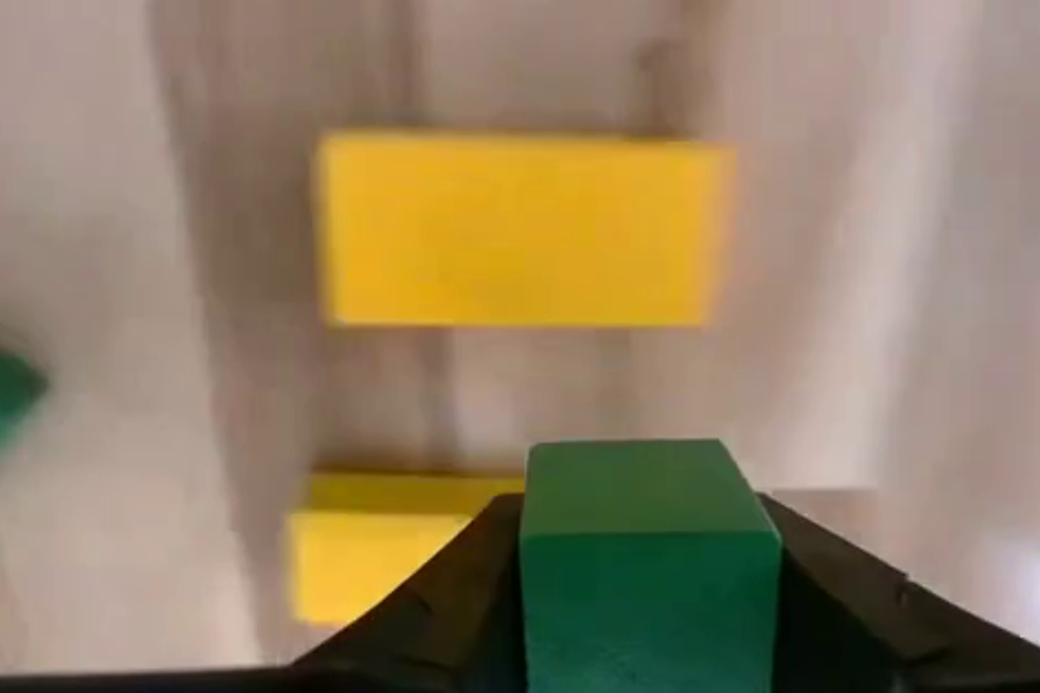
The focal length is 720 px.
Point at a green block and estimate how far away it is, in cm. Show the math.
Location: (651, 598)
Endpoints: (523, 593), (777, 593)
Apparent span = 777 − 523 = 254 px
Actual span ≈ 3.0 cm
Depth = focal length × actual span ÷ apparent span = 720 × 3.0 ÷ 254 = 8.5 cm
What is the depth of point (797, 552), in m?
0.082
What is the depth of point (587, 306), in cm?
12.3
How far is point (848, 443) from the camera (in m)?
0.156
